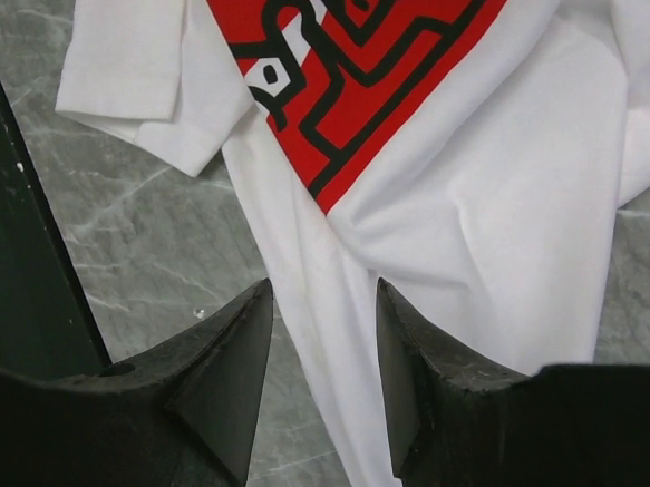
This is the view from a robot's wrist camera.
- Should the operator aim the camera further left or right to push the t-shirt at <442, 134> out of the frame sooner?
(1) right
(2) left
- 2
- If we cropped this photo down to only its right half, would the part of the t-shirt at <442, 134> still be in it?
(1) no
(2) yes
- 2
